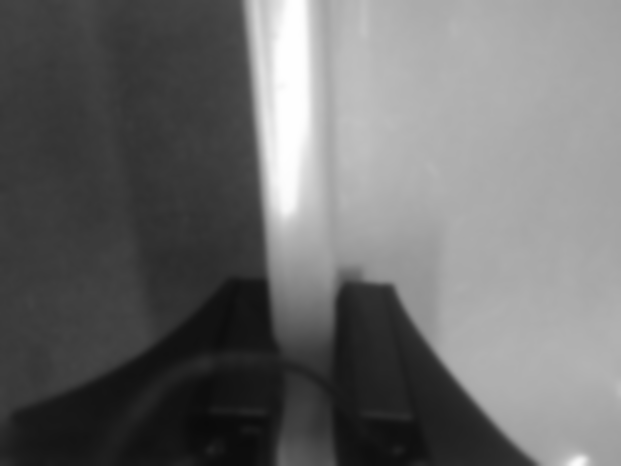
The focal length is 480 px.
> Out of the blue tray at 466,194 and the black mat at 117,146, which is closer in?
blue tray
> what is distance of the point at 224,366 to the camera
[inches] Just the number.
3.2
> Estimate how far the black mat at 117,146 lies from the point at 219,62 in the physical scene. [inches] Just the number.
3.5
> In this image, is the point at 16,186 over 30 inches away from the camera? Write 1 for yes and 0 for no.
0
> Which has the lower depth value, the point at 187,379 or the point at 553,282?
point at 187,379
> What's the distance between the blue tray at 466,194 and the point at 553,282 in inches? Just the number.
1.7
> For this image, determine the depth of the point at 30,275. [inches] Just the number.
12.9
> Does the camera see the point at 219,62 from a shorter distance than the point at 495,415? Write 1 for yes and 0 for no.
0
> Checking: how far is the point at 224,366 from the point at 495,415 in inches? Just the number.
5.1
